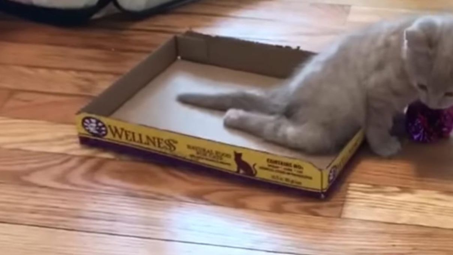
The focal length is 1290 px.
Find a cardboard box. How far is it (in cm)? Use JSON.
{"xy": [199, 128], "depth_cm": 114.0}
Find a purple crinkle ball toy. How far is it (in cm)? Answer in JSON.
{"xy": [429, 122], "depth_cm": 112.9}
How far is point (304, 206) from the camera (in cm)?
106.6
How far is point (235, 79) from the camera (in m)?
1.215
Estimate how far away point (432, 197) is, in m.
1.077
